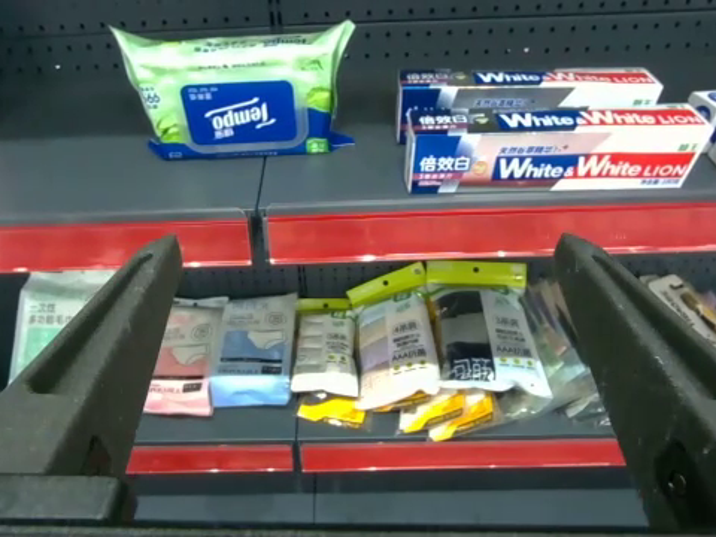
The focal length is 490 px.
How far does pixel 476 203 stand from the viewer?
387 mm

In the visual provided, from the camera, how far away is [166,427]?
2.290ft

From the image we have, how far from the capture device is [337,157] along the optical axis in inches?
17.47

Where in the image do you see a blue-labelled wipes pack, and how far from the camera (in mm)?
(233, 90), 397 mm

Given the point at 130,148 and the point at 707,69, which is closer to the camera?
the point at 130,148

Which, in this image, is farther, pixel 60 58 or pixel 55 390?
pixel 60 58

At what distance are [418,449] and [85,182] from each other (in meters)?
0.531

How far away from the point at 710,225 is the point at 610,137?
12.0 cm

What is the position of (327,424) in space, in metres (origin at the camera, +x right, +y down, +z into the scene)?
(-0.044, 0.224, 0.701)

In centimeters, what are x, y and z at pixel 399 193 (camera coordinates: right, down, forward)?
(3.3, -6.1, 39.7)

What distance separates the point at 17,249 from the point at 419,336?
1.673 ft

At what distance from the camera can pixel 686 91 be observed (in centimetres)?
54.0

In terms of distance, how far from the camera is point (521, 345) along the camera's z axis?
0.682 meters

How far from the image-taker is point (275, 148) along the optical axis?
0.440 m

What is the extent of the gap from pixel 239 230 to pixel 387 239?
0.384 feet

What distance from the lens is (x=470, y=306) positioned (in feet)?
2.410

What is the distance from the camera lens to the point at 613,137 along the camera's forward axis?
374 mm

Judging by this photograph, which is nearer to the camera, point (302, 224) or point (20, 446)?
point (20, 446)
